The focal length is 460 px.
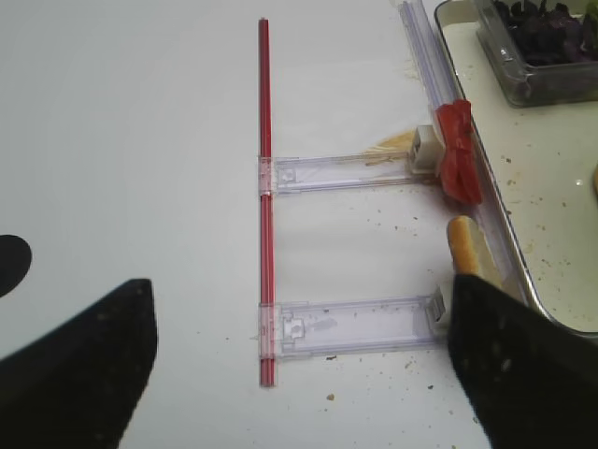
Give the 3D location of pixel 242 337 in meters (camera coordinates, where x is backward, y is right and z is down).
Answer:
(-0.323, -0.040, 0.094)

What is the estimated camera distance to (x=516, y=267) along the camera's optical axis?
0.320 m

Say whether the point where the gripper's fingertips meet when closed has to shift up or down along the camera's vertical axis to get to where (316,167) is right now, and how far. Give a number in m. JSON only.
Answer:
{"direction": "up", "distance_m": 0.059}

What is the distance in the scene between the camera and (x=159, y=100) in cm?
45.7

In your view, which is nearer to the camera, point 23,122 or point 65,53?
point 23,122

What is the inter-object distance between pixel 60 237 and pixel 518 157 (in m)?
0.387

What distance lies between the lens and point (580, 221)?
358mm

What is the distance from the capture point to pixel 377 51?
1.599 feet

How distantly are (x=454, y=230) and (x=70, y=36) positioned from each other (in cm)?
46.8

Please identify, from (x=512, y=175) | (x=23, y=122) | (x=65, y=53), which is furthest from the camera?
(x=65, y=53)

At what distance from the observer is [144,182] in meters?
0.400

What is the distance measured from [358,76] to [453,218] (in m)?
0.205

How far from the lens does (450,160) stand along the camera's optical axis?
1.115ft

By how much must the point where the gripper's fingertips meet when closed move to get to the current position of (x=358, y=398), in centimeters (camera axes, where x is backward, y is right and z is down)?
(-17.6, 3.7, 9.8)

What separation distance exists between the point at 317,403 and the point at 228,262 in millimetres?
121

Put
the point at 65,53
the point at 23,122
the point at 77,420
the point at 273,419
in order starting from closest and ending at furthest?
1. the point at 77,420
2. the point at 273,419
3. the point at 23,122
4. the point at 65,53

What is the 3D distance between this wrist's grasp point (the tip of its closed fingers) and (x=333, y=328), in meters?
0.213

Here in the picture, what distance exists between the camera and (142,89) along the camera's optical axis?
0.467 meters

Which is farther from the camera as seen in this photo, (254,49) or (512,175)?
(254,49)

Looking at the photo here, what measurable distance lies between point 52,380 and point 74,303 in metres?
0.301

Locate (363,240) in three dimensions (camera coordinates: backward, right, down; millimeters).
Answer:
(-362, 50, 30)

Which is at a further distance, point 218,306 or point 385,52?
point 385,52

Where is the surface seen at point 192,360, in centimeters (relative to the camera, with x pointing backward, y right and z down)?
(-31.4, -7.3, 10.7)

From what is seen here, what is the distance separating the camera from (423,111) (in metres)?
0.441

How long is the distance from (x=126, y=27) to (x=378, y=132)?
316 millimetres

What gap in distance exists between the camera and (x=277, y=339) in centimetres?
31.9

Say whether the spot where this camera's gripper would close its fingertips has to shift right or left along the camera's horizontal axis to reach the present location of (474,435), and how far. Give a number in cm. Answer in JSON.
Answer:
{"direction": "right", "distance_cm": 10.6}
